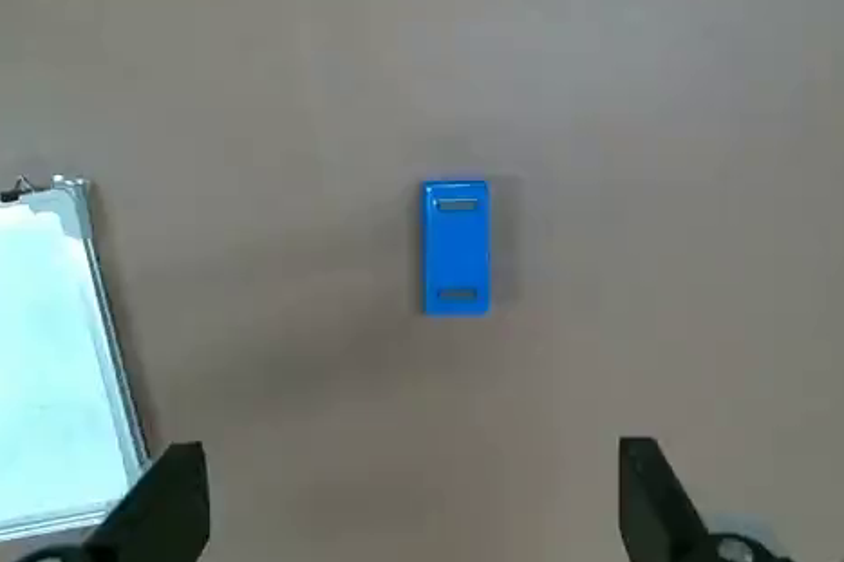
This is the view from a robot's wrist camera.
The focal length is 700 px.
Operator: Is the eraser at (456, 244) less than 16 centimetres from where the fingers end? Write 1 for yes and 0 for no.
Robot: 0
